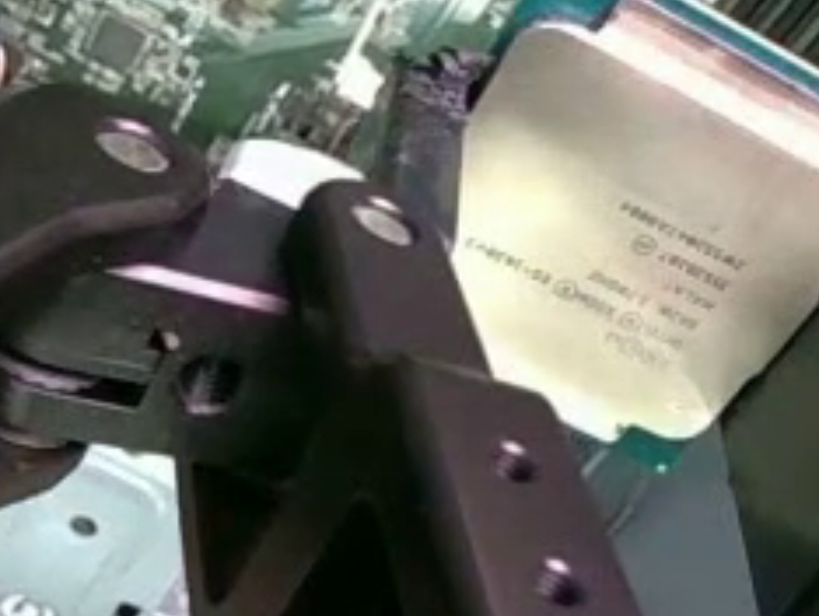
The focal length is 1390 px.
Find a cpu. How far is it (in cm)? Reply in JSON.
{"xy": [656, 215], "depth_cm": 14.8}
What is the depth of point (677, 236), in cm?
14.9
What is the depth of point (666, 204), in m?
0.15
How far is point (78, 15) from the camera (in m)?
0.33
